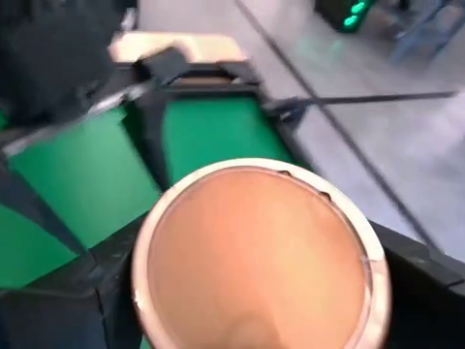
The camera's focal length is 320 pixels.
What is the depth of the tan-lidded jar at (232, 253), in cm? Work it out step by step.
Actual size ~ 6.1 cm
Edges: (134, 253), (384, 253)
Apparent size = 384 - 134 = 250 px
Distance = focal length * actual size / apparent size = 320 * 6.1 / 250 = 7.8 cm
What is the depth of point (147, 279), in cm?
7.5
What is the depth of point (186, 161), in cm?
40.1
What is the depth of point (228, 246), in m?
0.08
